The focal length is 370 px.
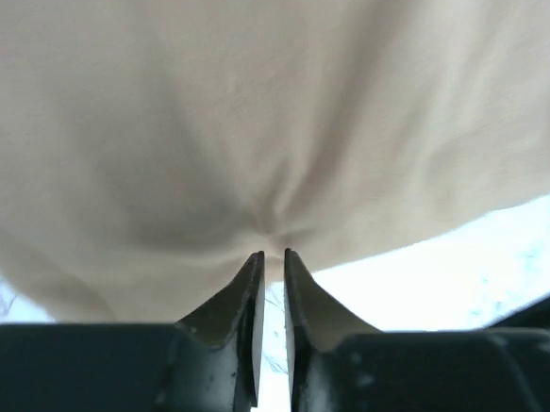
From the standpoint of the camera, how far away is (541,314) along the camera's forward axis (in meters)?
0.278

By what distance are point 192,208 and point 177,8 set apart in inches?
3.00

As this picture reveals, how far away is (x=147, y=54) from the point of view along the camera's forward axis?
0.431 ft

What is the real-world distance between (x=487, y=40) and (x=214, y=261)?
159 millimetres

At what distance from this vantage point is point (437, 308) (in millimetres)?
239

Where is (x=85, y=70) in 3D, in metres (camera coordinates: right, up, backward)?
(-0.066, 0.047, -0.128)

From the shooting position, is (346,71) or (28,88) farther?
(346,71)

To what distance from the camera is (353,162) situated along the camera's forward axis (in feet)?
0.538

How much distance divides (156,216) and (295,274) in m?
0.071

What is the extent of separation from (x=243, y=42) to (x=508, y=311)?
0.848 feet

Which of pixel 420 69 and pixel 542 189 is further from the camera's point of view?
pixel 542 189

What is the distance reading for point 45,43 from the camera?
0.122 metres

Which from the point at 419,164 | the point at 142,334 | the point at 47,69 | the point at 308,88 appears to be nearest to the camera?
the point at 142,334

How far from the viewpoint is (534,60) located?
0.177m

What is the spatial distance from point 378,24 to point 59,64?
118 millimetres

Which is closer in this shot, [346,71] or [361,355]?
[361,355]

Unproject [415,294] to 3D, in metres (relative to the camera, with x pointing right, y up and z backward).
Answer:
(0.088, -0.055, -0.228)

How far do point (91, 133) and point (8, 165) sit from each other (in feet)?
0.103

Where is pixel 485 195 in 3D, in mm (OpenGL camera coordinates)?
(119, 6, -207)

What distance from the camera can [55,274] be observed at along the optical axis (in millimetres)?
157

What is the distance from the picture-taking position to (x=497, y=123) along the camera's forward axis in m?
0.181

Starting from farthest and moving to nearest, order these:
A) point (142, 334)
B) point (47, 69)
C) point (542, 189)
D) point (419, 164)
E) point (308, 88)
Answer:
point (542, 189) → point (419, 164) → point (308, 88) → point (47, 69) → point (142, 334)

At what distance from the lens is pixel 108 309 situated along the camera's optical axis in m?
0.171
